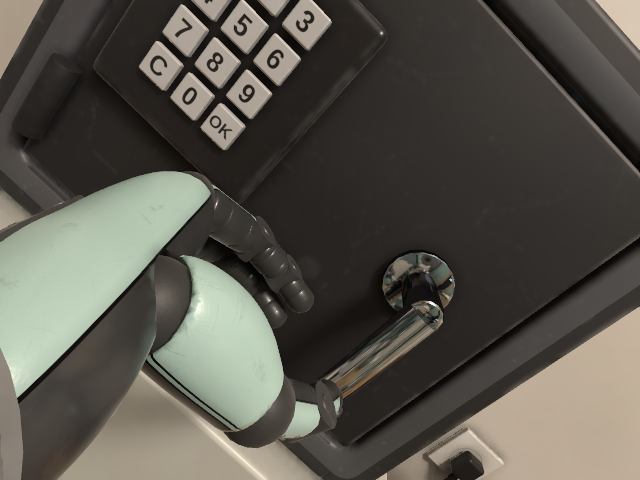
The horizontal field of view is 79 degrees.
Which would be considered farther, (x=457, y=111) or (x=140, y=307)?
(x=457, y=111)

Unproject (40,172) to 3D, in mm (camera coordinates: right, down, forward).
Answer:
(-176, -42, 246)

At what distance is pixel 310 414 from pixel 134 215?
0.271 ft

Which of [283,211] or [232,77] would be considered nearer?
[232,77]

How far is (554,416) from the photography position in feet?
1.935

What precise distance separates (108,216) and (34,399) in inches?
1.58

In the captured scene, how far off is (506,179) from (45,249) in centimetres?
20.0

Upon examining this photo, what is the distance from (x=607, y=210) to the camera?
199 millimetres

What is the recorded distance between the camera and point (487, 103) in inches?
7.65

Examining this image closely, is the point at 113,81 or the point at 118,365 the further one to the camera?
the point at 113,81

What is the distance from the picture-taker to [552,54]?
0.601 feet

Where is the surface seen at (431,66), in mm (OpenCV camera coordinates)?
(55, -86, 194)

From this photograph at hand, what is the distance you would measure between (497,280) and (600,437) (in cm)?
56.1

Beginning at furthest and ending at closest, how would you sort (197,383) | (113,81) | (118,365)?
(113,81)
(197,383)
(118,365)

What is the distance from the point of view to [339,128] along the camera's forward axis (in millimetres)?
209

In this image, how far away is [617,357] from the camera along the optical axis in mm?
550

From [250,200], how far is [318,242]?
0.047 m

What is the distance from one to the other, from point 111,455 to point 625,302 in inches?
12.71

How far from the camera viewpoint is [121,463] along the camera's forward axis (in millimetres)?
259

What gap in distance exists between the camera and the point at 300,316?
0.799ft

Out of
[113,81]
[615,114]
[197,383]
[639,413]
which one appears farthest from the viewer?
[639,413]

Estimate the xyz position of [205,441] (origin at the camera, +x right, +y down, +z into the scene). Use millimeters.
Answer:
(-71, 124, 242)

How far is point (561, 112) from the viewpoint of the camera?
190 mm
